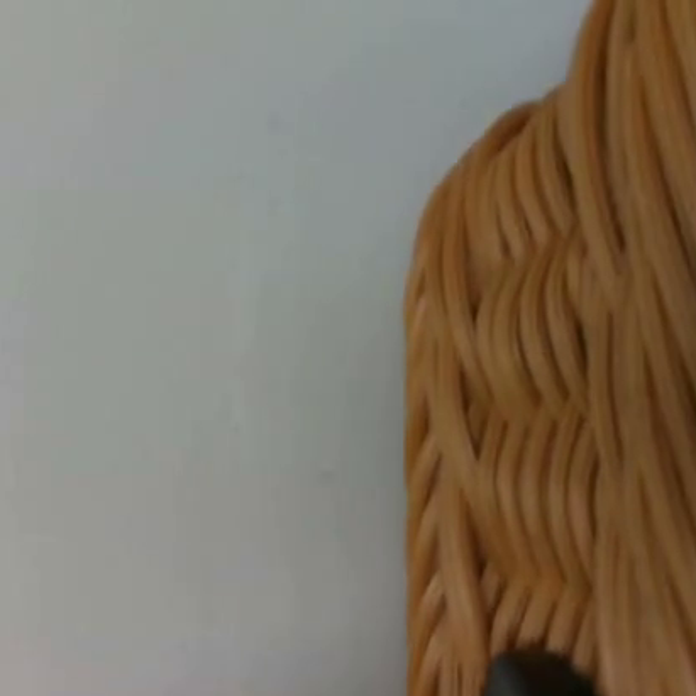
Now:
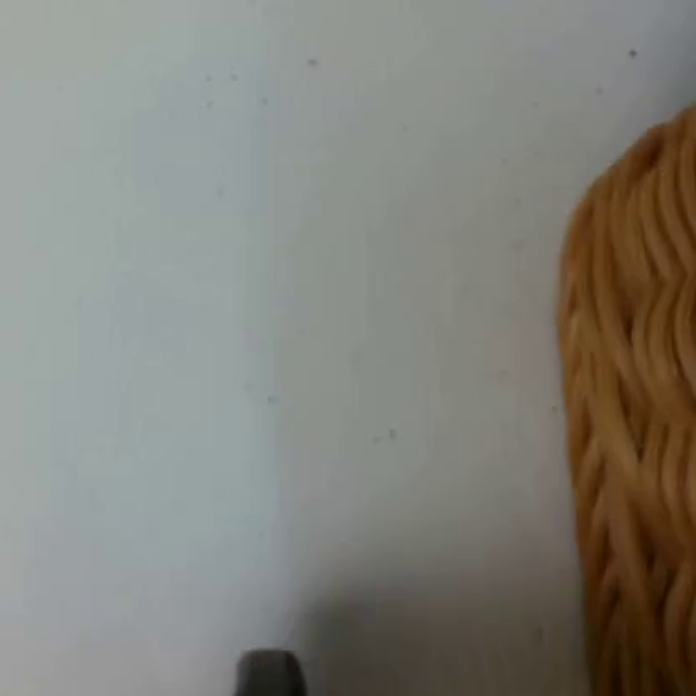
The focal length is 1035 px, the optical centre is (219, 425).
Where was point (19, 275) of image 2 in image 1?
[41, 299]
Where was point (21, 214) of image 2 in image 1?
[50, 251]
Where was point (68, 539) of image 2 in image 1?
[51, 522]
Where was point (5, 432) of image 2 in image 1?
[12, 426]
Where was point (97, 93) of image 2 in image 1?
[124, 165]
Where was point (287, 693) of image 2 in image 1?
on the gripper
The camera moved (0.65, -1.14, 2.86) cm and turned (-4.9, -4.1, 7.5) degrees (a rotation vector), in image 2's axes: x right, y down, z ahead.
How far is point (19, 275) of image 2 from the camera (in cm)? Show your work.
Same point in image 1: (41, 299)
Lens distortion: small
Without the rotation = (41, 299) rotated by (4.9, 4.1, -7.5) degrees = (94, 230)
Disparity in x = 94 - 19 = 75 px
Pixels from centre = 94 - 219 = -125 px
Depth = (focal length * move right - pixels from centre * move ahead) / disparity = (1035 * 0.65 - (-125) * 2.86) / 75 = (672.75 - (-357.5)) / 75 = 1030.25 / 75 = 13.7 cm
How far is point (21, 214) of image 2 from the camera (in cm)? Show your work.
Same point in image 1: (50, 251)
Lens distortion: small
Without the rotation = (50, 251) rotated by (4.9, 4.1, -7.5) degrees = (96, 180)
Disparity in x = 96 - 21 = 75 px
Pixels from centre = 96 - 219 = -123 px
Depth = (focal length * move right - pixels from centre * move ahead) / disparity = (1035 * 0.65 - (-123) * 2.86) / 75 = (672.75 - (-351.78)) / 75 = 1024.53 / 75 = 13.7 cm
